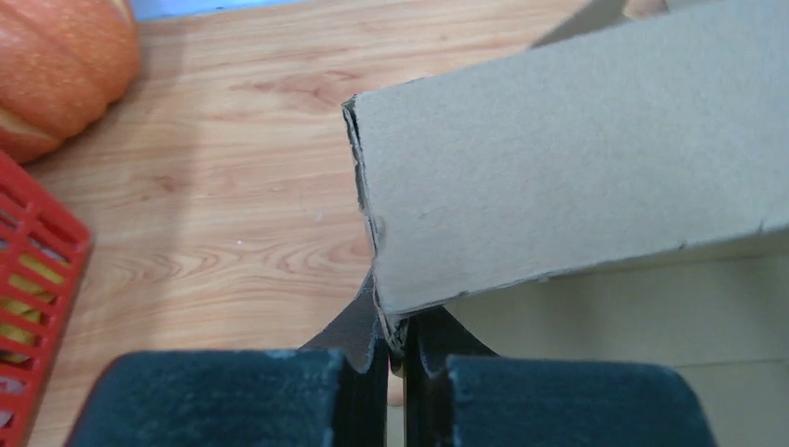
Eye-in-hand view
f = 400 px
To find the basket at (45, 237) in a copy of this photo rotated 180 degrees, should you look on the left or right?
right

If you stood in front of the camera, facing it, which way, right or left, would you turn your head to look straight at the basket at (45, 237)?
right

